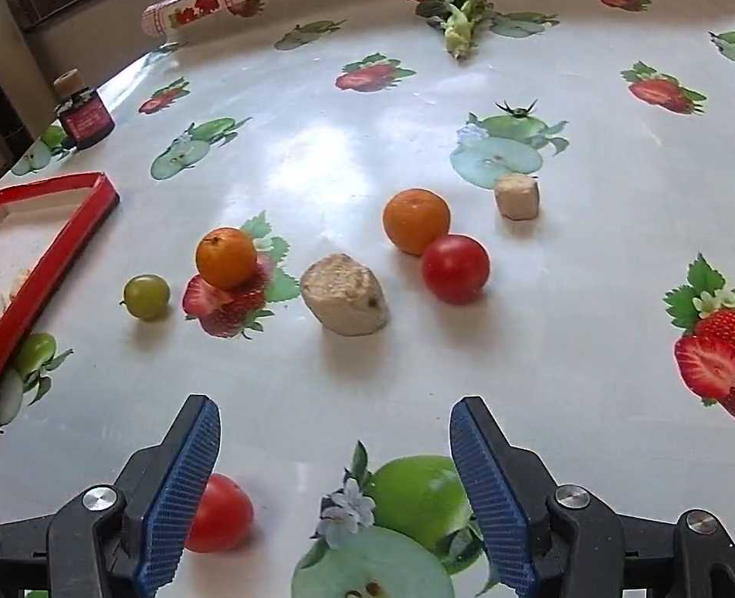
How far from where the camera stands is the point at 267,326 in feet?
0.797

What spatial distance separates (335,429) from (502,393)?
7.3cm

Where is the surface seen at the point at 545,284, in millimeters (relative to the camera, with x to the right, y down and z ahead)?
(89, -7, 225)

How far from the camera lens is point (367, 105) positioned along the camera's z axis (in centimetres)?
37.2

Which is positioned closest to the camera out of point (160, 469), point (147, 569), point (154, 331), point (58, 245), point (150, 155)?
point (147, 569)

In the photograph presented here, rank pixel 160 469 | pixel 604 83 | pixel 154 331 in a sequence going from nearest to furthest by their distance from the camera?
pixel 160 469, pixel 154 331, pixel 604 83

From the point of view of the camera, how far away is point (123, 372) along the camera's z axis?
0.791 ft

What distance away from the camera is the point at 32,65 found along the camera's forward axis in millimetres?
1512

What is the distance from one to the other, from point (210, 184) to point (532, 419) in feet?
0.932

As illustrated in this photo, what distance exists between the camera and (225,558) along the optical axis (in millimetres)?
168

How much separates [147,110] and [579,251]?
19.53 inches

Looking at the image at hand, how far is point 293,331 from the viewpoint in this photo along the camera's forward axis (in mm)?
238

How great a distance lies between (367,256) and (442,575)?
0.168 metres

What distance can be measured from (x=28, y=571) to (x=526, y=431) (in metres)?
0.175

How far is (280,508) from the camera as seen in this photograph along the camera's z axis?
18.0cm

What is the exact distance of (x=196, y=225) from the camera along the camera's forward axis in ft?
1.027

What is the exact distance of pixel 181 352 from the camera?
0.242 m

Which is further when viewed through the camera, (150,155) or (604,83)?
(150,155)

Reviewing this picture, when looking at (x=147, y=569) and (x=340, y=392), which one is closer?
(x=147, y=569)

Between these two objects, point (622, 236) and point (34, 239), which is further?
point (34, 239)

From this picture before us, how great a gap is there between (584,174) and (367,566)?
0.249 metres

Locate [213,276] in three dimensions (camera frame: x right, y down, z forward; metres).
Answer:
(-0.085, -0.012, 0.252)

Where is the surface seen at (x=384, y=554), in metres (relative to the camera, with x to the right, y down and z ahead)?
(0.008, 0.096, 0.161)
